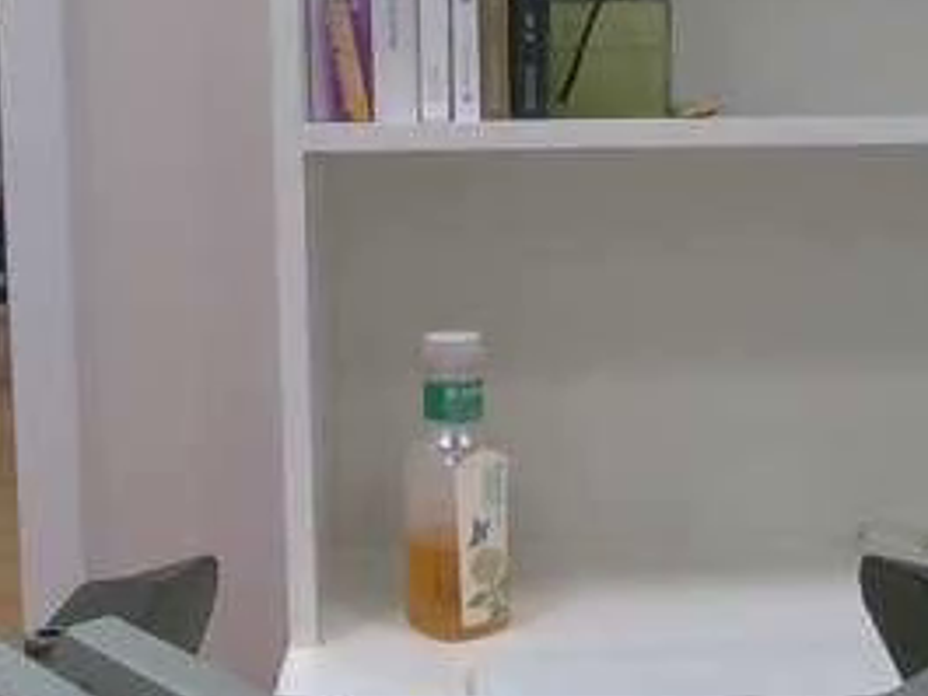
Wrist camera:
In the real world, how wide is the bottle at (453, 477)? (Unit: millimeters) About 67 millimeters, judging by the image.
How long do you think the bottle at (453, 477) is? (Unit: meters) Best guess, 0.20 meters.
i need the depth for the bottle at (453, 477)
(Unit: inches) It's roughly 35 inches from the lens.
